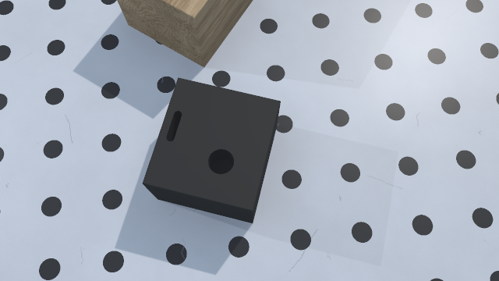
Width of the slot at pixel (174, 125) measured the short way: 0.2 inches
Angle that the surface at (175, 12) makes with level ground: 90 deg
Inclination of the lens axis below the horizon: 71 deg
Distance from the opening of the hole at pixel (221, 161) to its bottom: 0.9 inches
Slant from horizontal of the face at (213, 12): 90 deg
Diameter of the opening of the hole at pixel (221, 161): 0.6 inches
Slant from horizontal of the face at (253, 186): 0 deg
